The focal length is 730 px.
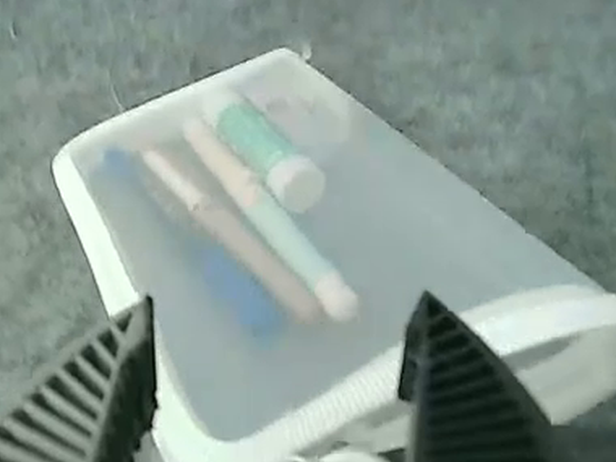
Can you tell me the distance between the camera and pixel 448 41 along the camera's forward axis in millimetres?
393

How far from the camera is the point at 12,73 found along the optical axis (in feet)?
1.24

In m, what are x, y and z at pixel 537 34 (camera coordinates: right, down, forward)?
(0.118, -0.102, 0.397)

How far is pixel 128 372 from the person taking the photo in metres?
0.11

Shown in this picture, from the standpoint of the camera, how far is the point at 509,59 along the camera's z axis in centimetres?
39.1

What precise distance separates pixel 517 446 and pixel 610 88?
33.7cm

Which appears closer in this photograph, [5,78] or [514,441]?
[514,441]

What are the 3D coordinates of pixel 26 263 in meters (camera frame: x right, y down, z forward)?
(-0.134, 0.015, 0.338)

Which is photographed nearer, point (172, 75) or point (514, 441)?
point (514, 441)

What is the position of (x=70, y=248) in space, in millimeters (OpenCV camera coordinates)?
(-114, 9, 343)

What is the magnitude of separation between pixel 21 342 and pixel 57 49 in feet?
0.53

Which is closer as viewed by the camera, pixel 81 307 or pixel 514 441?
pixel 514 441

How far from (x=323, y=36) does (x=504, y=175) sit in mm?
119

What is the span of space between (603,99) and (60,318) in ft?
0.94

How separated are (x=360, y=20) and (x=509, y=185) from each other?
0.12 meters

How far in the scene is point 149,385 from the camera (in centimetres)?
11.9

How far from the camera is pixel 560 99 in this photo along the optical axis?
0.38 metres

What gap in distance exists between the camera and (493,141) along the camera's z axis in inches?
14.72

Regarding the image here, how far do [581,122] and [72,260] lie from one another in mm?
260

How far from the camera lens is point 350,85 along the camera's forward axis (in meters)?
0.38

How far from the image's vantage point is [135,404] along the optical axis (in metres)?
0.11
